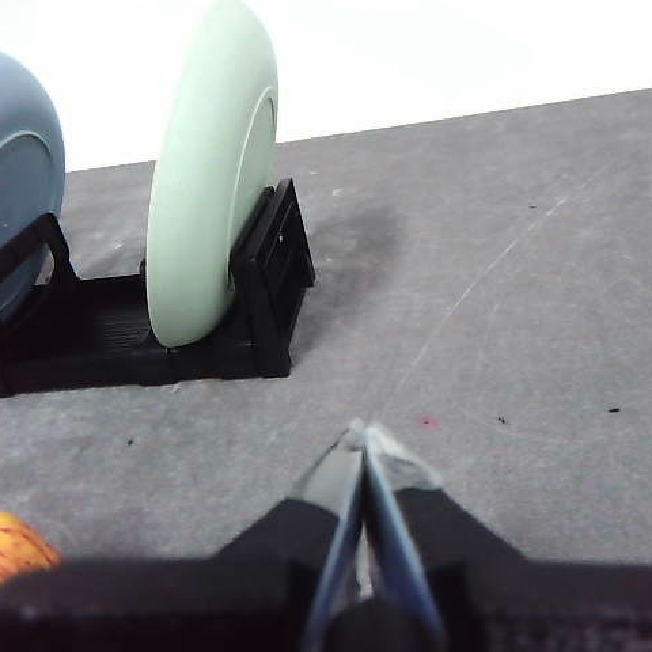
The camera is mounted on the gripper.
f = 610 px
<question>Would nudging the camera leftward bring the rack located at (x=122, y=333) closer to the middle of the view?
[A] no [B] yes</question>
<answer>[B] yes</answer>
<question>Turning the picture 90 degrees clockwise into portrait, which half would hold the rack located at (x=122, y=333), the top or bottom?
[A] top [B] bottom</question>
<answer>[A] top</answer>
